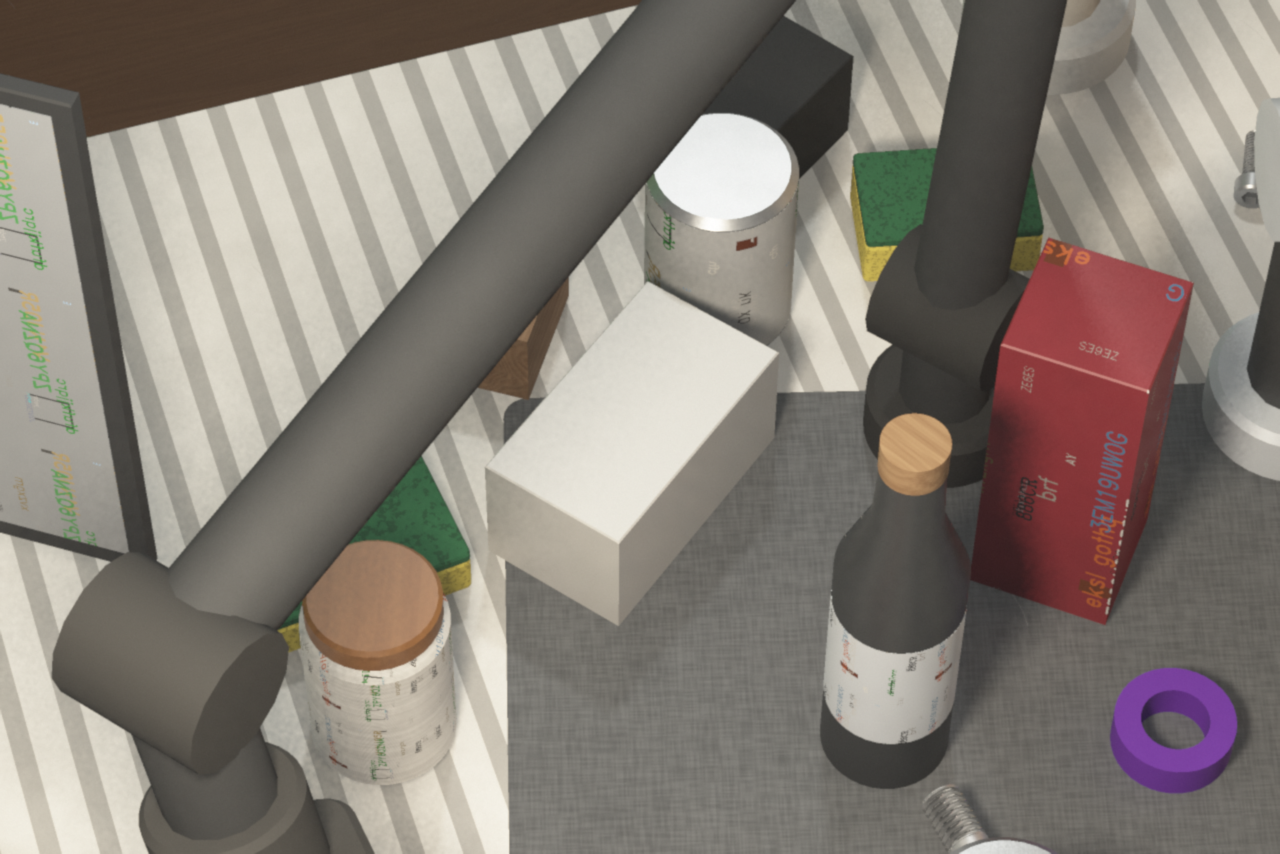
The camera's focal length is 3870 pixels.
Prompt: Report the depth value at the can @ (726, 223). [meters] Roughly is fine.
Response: 1.8

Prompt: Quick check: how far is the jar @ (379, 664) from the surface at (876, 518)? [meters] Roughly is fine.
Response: 0.2

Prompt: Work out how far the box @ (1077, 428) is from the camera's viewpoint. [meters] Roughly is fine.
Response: 1.7

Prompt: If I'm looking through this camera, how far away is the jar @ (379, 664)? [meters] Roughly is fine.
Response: 1.7

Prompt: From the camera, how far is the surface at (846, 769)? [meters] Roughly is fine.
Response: 1.8

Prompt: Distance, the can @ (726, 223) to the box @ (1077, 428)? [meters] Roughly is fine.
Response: 0.2

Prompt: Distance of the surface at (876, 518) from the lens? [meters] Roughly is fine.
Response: 1.6

